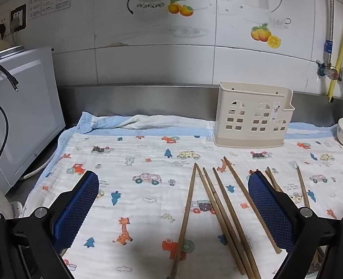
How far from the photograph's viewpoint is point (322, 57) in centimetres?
41.7

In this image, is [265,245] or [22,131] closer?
[265,245]

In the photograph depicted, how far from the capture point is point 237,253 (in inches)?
8.59

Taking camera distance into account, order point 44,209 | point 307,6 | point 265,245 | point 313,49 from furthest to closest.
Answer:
point 313,49 > point 307,6 > point 265,245 > point 44,209

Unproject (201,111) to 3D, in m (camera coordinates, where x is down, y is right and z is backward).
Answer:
(-0.076, 0.084, -0.507)

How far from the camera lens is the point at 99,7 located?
379mm

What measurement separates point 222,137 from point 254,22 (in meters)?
0.326

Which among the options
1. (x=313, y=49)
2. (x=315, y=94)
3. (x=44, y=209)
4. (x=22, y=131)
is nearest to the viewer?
(x=44, y=209)

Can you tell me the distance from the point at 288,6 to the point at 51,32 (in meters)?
0.715

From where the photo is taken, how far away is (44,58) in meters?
0.348

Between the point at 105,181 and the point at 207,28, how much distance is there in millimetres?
433

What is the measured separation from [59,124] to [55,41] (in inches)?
10.03

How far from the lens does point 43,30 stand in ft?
1.308

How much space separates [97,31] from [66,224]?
50.5 cm

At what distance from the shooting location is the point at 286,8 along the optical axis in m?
0.353

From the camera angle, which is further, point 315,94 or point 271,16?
point 315,94

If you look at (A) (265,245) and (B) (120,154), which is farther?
(B) (120,154)

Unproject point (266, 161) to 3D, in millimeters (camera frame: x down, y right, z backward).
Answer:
(53, 218, -386)

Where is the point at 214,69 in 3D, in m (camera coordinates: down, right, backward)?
(-0.190, 0.118, -0.472)

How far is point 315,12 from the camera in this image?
1.115 feet

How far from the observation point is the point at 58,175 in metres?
0.334

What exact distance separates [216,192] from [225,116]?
0.568 ft

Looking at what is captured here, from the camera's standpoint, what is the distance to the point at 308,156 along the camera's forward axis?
15.19 inches
